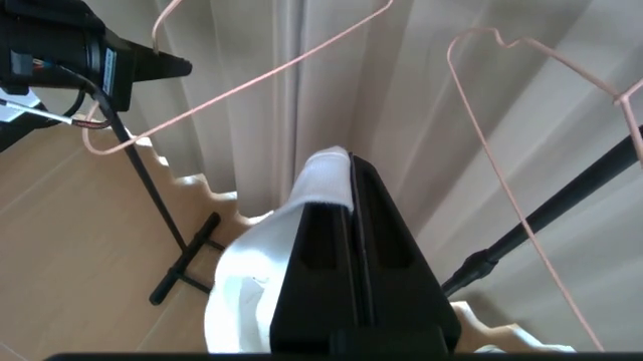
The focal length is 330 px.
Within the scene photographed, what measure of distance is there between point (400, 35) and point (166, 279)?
44.82 inches

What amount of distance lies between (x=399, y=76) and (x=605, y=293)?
30.25 inches

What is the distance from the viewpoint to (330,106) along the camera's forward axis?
0.754 meters

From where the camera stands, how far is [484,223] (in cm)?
84.6

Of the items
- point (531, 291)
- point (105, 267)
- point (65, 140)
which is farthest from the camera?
point (65, 140)

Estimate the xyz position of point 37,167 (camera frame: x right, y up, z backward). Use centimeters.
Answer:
(-127.3, 6.5, -146.1)

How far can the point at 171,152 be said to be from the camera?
1312 millimetres

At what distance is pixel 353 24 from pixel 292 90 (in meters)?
0.202

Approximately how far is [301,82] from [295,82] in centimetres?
2.2

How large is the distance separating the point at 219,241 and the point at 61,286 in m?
0.568

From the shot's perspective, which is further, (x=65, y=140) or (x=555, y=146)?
(x=65, y=140)

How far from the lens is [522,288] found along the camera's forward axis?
969mm

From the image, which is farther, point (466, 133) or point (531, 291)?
point (531, 291)

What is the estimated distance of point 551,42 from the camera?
0.463 m

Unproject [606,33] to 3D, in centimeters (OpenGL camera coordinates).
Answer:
(38.3, 19.9, -43.1)

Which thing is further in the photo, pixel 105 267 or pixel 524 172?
pixel 105 267

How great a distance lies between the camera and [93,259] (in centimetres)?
124.7

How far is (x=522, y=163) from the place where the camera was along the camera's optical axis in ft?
2.195

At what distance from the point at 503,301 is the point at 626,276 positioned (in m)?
0.397

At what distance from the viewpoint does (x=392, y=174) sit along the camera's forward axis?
2.819 feet

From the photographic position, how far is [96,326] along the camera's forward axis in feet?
3.647

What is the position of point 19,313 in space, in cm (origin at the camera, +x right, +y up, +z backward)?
(-102.2, -44.8, -110.5)

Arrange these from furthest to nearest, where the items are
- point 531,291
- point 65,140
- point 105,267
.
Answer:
point 65,140
point 105,267
point 531,291
